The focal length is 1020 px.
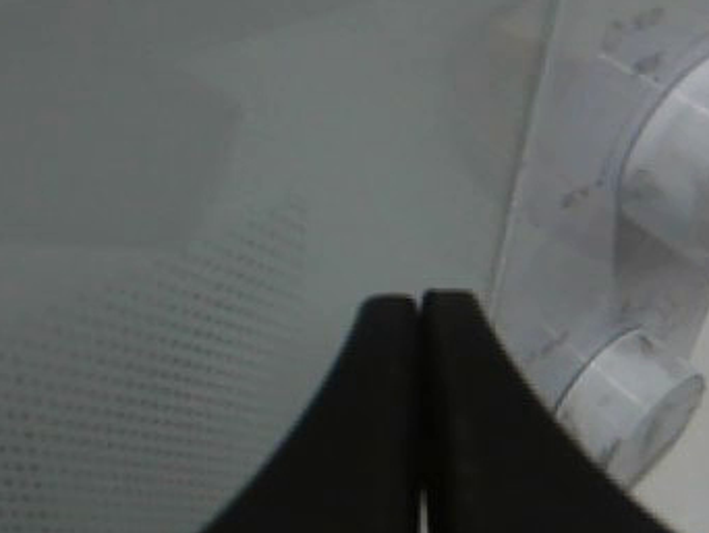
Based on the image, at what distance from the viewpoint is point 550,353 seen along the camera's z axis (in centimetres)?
20.6

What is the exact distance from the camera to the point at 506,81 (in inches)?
5.62

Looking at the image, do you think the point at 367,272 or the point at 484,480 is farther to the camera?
the point at 367,272

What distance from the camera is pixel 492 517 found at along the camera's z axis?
75 mm

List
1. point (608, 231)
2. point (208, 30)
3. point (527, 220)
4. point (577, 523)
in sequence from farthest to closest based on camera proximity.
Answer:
point (608, 231) > point (527, 220) > point (208, 30) > point (577, 523)

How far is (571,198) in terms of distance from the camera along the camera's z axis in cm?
17.6

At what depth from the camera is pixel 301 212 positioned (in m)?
0.126

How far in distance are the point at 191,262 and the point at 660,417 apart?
14.0 cm

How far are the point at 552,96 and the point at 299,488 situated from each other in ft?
0.300

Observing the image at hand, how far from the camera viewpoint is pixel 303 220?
0.127 m

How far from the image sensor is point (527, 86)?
14.7 centimetres

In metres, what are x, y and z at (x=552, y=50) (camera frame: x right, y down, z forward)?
(0.029, -0.032, 0.146)

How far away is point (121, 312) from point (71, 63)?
1.23 inches

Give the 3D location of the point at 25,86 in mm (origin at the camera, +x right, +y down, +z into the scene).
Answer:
(-29, -16, 91)

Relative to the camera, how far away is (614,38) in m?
0.156

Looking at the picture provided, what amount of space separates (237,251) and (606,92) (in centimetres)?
7.4

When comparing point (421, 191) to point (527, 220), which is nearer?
point (421, 191)

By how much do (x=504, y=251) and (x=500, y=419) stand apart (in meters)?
0.082

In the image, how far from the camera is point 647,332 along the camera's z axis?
23.3 centimetres

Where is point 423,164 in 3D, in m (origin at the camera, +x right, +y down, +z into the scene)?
(0.010, -0.014, 0.140)

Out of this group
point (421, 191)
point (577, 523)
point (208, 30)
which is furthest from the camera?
point (421, 191)

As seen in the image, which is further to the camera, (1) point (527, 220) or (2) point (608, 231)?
(2) point (608, 231)
